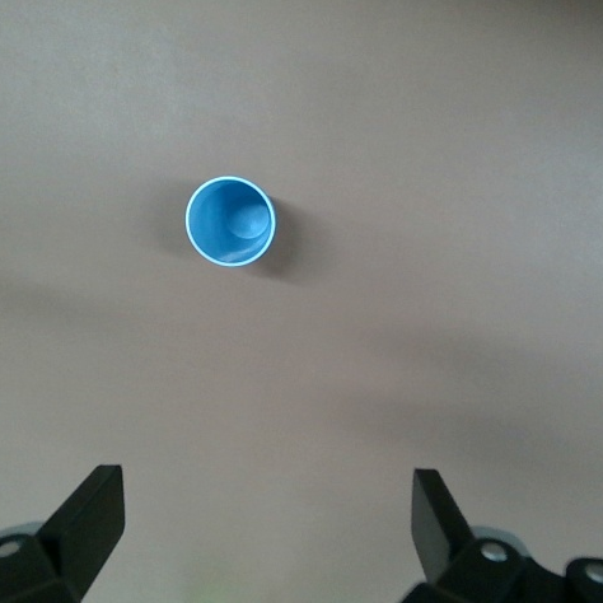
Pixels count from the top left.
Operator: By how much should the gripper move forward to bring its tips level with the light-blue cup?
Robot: about 37.8 centimetres
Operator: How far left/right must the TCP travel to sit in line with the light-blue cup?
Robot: 6.6 centimetres left
